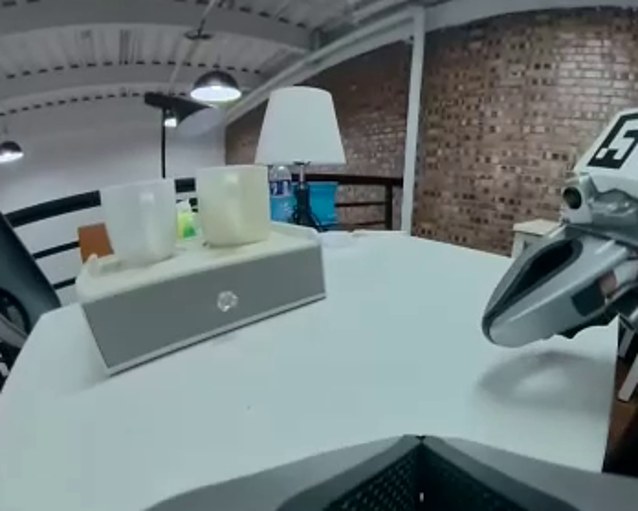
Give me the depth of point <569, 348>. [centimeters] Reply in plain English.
Roughly 17.5 cm from the viewpoint.
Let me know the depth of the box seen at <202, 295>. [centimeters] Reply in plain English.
About 26.8 cm.
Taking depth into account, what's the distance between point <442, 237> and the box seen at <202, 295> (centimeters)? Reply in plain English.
~229.0 cm
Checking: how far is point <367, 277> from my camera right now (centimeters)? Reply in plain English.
It's 41.8 cm away.
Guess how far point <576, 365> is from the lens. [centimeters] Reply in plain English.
It's roughly 15.2 cm from the lens.
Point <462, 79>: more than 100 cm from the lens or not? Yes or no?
yes
